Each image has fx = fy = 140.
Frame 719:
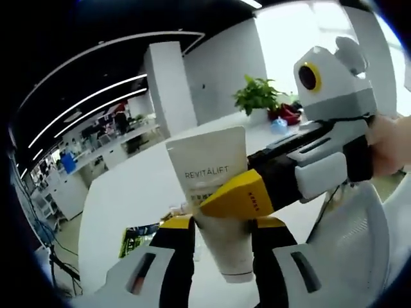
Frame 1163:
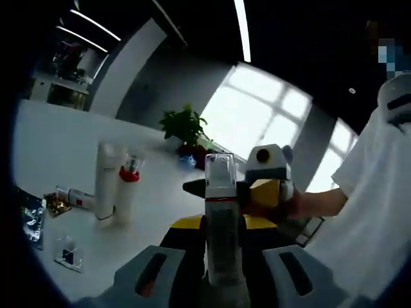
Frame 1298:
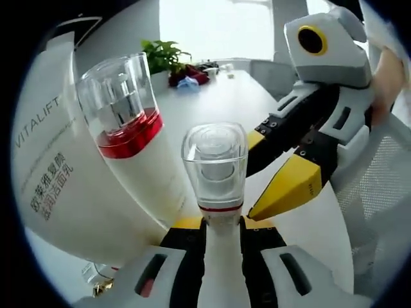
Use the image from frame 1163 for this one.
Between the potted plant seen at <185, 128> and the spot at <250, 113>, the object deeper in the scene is the spot at <250, 113>.
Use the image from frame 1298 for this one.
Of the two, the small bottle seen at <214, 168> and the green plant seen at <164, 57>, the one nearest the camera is the small bottle.
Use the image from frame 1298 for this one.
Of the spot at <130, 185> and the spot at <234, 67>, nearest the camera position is the spot at <130, 185>.
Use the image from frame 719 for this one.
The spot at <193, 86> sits 3.21 m from the camera.
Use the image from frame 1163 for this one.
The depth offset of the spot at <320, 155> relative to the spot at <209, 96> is -0.45 m.
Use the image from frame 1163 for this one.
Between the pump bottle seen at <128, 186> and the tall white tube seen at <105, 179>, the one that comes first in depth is the tall white tube.
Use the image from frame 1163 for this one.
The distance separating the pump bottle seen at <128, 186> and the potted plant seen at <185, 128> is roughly 0.75 m.
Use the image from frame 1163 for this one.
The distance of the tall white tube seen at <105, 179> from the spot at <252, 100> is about 2.39 m.
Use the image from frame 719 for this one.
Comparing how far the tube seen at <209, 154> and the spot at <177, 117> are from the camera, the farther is the spot at <177, 117>.
